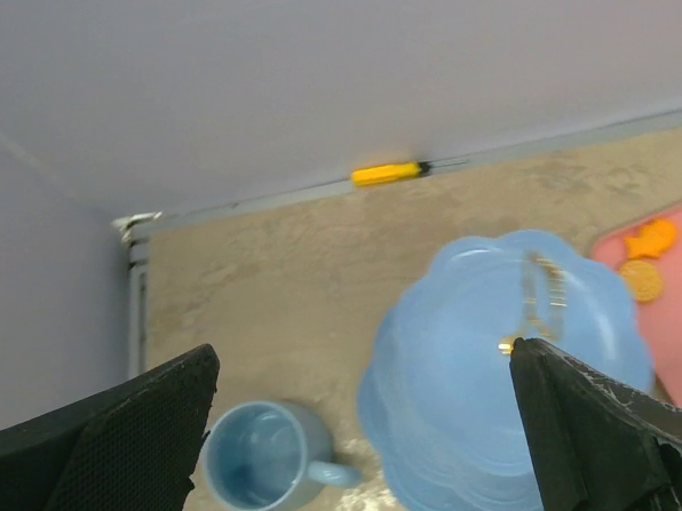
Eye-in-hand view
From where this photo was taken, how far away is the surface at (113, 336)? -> 606 mm
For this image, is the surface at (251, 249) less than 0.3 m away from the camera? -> no
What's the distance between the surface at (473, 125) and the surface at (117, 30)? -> 368 mm
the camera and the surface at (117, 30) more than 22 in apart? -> no
